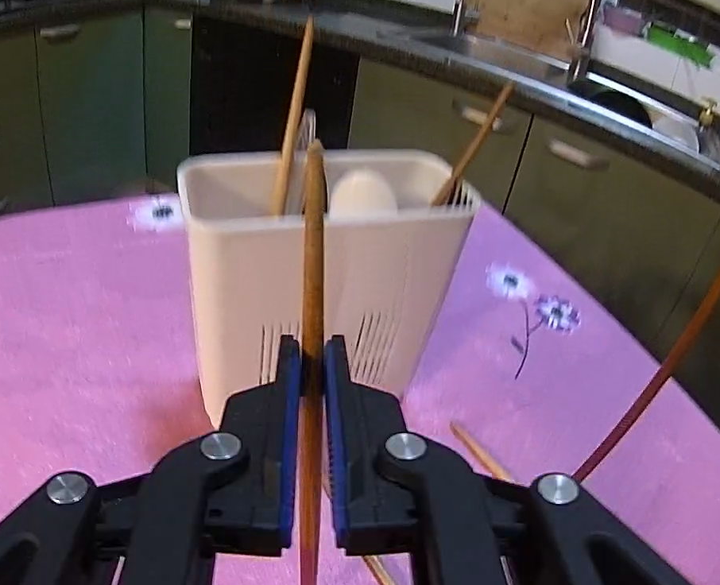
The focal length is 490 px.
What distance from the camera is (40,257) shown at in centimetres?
37.5

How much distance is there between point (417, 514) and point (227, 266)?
0.523 feet

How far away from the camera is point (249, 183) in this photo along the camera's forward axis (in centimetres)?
25.7

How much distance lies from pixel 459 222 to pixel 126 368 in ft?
0.788

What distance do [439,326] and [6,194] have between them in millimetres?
1512

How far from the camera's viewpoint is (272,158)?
0.841 ft

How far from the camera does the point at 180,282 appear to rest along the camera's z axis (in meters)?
0.390

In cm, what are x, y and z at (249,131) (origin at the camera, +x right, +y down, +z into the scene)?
(-30.6, -44.9, 129.5)

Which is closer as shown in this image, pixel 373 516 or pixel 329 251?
pixel 373 516

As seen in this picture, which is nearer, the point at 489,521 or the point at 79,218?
the point at 489,521

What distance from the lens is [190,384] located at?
0.315 m

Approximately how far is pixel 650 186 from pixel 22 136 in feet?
5.462

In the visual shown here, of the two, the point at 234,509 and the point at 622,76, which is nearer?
the point at 234,509

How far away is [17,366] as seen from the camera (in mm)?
284

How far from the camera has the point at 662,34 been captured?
3.397ft

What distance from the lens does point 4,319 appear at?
313 millimetres

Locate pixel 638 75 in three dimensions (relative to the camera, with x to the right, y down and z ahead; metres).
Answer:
(0.802, -0.572, 1.113)
